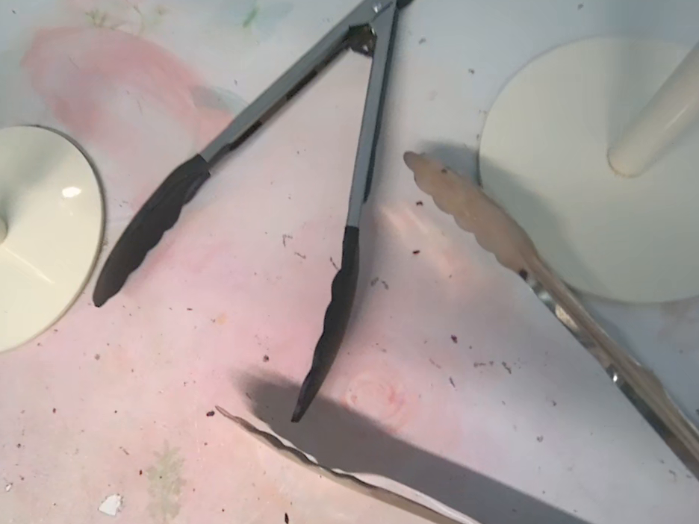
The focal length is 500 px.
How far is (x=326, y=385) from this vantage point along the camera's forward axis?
25.6 centimetres

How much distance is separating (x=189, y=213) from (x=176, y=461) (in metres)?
0.131

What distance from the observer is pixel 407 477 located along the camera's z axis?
24.3cm

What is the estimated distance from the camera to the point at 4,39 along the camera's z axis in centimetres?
33.3

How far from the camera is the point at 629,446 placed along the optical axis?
25.1 cm

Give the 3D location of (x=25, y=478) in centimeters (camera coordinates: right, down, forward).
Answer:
(-17.5, 10.9, 23.7)

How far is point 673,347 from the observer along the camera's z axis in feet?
0.873

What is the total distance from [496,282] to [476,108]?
3.78 inches

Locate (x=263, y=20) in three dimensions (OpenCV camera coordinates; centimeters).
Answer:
(-5.8, -14.5, 33.2)

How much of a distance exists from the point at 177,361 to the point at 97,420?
0.053 m

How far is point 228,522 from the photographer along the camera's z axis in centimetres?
23.4

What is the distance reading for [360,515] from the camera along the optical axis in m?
0.237

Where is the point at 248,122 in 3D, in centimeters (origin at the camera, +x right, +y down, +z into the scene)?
(-6.1, -7.5, 29.1)

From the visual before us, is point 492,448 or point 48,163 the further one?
point 48,163

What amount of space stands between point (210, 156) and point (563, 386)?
0.690 ft

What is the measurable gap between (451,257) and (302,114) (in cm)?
11.8

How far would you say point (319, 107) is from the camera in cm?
31.0

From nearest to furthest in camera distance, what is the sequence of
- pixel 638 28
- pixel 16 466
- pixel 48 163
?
pixel 16 466 → pixel 48 163 → pixel 638 28

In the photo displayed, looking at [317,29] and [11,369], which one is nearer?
[11,369]

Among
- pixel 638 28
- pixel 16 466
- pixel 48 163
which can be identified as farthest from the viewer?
pixel 638 28

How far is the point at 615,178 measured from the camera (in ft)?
0.959

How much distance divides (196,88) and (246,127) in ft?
0.180

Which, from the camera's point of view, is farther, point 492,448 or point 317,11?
point 317,11
